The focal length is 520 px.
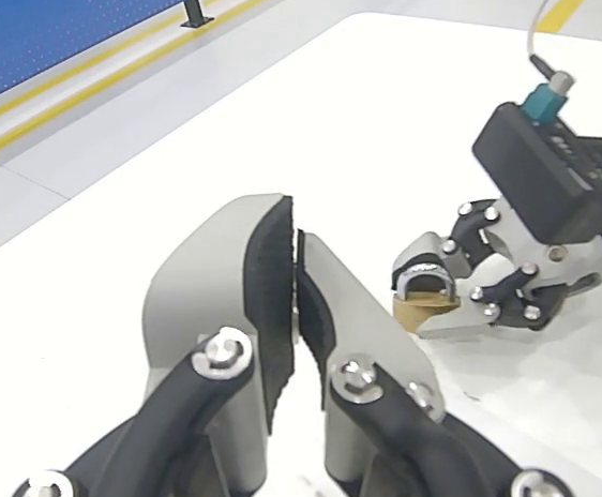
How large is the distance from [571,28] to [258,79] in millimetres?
1937

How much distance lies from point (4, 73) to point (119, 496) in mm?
2393

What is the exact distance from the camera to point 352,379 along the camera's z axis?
0.09m

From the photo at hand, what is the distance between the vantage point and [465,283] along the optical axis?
14.43 inches

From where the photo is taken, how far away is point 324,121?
0.58 metres

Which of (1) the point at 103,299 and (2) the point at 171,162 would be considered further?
(2) the point at 171,162

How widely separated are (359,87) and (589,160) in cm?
44.3

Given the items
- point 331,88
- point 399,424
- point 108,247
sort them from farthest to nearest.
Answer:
point 331,88, point 108,247, point 399,424

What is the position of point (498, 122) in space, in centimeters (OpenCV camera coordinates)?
(9.2, -5.9, 23.5)

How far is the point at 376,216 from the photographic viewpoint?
17.93 inches

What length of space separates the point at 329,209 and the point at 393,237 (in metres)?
0.07

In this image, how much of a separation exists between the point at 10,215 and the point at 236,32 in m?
1.37

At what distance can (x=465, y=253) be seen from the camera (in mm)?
342

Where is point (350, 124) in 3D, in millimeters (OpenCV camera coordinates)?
(55, -138, 571)

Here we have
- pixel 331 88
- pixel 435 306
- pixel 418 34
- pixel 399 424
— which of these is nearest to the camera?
pixel 399 424

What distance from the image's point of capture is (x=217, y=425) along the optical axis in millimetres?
82

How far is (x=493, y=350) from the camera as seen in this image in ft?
1.11

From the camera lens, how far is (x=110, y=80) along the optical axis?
2.23m

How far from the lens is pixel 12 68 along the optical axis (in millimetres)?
2045

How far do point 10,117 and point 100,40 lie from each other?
535 mm

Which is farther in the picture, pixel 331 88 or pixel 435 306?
pixel 331 88

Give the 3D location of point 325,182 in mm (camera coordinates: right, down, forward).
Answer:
(23, -64, 501)
